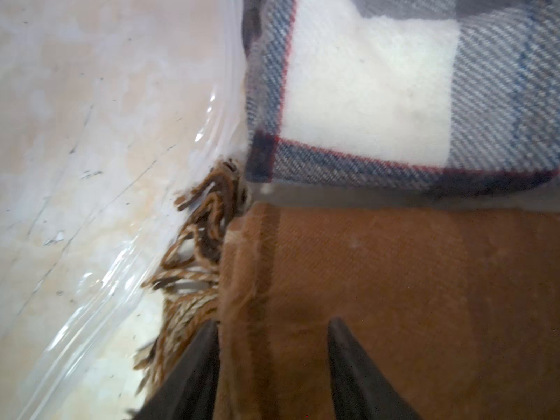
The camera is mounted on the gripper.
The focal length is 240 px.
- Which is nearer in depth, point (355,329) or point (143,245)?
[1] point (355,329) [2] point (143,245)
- [1] point (355,329)
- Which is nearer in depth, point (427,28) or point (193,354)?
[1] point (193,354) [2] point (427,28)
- [1] point (193,354)
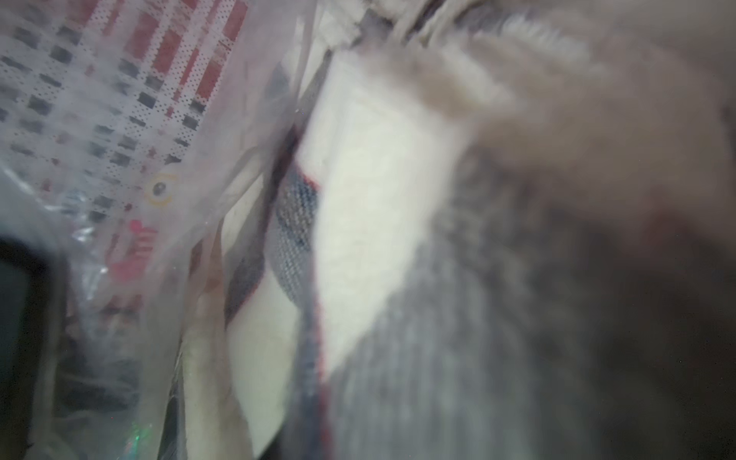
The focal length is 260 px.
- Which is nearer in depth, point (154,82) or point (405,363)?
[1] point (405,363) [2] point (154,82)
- [1] point (405,363)
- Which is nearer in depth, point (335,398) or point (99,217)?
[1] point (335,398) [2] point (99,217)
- [1] point (335,398)
